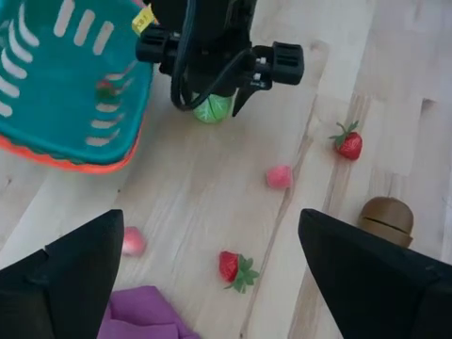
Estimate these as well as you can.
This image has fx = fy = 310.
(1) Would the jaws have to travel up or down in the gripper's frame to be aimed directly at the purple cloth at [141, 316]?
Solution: down
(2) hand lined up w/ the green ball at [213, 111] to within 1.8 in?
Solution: Yes
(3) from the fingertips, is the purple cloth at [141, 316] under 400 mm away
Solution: Yes
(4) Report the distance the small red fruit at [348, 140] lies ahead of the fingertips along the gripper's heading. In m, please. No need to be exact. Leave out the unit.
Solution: 0.27
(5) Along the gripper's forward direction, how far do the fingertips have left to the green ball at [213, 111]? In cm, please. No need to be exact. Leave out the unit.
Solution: 28
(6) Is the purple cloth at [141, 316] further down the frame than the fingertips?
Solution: Yes
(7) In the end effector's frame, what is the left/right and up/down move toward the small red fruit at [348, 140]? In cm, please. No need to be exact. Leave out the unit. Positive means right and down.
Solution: (19, 4)
